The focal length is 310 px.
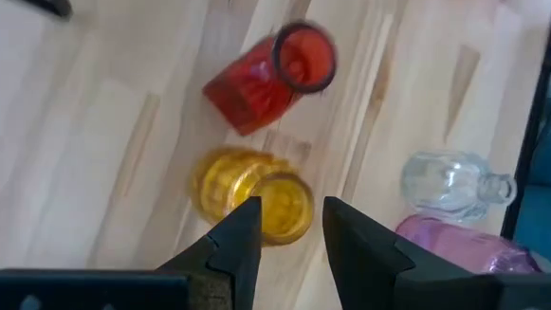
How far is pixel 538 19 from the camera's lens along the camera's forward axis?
15.38 inches

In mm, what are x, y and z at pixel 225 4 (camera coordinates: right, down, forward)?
(-41, -123, 249)

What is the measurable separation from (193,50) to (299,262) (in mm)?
200

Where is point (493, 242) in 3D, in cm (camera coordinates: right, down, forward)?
(18.0, 7.2, 25.4)

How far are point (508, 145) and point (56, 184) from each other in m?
0.465

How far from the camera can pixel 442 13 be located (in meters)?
0.334

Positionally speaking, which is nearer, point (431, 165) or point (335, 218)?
point (335, 218)

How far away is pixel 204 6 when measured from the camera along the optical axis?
243 millimetres

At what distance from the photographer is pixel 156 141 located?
0.756 ft

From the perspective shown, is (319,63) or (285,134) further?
(285,134)

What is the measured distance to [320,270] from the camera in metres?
0.282

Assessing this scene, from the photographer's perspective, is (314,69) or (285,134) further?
(285,134)

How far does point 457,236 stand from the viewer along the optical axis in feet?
0.878

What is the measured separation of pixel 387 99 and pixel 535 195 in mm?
258

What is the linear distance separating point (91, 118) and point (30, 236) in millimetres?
89

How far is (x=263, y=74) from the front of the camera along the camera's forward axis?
0.575 ft

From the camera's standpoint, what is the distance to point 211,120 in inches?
9.67
